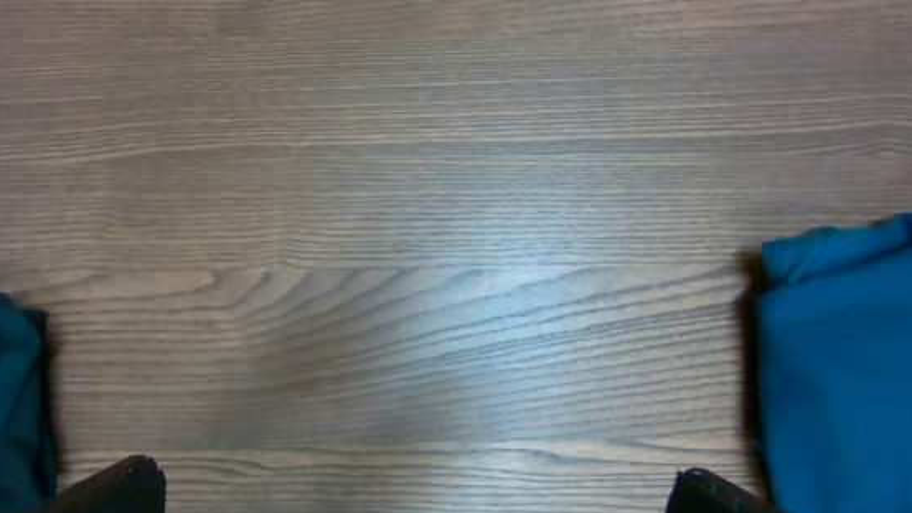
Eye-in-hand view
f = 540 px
The plain mid-blue garment at (x=853, y=304) sideways from the fingers: how far?
A) right by 285 mm B) left by 285 mm
Answer: A
how much further forward from the fingertips to the plain mid-blue garment at (x=853, y=304)
A) 380 mm B) 241 mm
Answer: B
